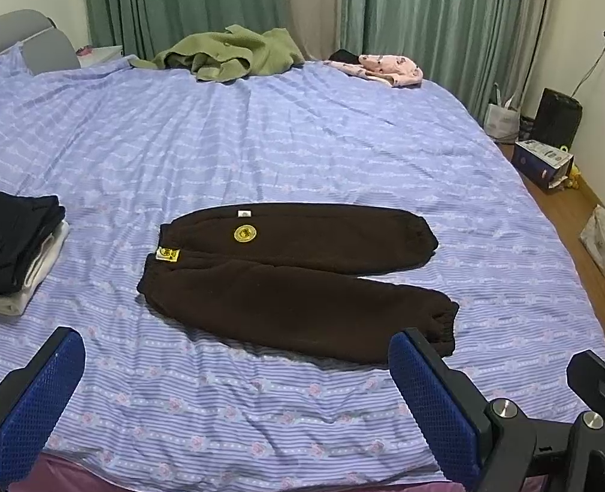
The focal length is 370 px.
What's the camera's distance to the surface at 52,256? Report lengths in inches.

23.4 in.

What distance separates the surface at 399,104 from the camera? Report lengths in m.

1.266 m.

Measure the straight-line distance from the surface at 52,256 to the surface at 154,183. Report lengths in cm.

28.4 cm.

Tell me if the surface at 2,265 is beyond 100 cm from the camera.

No.

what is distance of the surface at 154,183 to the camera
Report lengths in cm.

77.2 cm.

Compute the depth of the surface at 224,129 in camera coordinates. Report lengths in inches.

37.7 in.

